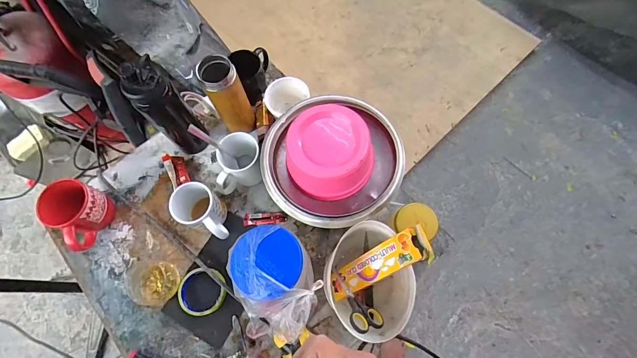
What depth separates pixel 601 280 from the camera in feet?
4.325

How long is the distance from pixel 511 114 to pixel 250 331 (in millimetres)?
1610

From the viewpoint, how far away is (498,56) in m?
1.589

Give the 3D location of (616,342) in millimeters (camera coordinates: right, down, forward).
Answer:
(1143, 628, 1256)

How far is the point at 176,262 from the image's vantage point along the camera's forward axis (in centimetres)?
66.2

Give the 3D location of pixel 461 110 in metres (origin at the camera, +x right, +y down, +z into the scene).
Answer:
(0.679, -0.325, 1.553)

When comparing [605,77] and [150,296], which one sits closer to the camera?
[150,296]

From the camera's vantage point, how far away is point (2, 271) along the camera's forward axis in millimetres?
1430

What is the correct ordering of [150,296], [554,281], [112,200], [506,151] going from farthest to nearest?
1. [506,151]
2. [554,281]
3. [112,200]
4. [150,296]

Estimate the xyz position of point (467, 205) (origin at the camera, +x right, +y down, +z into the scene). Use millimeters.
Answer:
(664, 118, 1454)

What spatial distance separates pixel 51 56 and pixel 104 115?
0.359m

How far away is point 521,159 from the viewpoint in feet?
4.980

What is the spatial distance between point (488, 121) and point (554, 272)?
0.720m

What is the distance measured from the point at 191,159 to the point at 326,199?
0.344 meters

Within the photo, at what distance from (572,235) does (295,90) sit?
4.490 feet

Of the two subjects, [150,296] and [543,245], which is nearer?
[150,296]

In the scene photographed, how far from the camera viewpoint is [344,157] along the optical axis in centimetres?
54.4

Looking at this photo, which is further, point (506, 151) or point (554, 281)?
point (506, 151)

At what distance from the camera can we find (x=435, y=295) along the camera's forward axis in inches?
52.01

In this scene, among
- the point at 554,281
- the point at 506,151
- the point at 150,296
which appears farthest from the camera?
the point at 506,151

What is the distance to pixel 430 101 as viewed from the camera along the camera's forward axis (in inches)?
62.09

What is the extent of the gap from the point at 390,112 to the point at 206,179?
1.065 metres

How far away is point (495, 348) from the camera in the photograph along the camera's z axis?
1245mm
